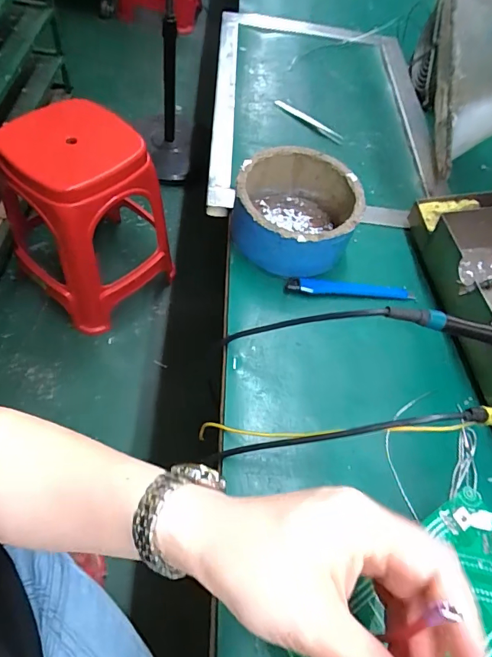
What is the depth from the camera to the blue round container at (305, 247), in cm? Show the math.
Edges: (232, 210), (364, 210)
Physical size across the view ≈ 13.2 cm
Apparent size = 364 - 232 = 132 px
Focal length ≈ 440 px
Depth = focal length × physical size / apparent size = 440 × 13.2 / 132 = 44.0 cm
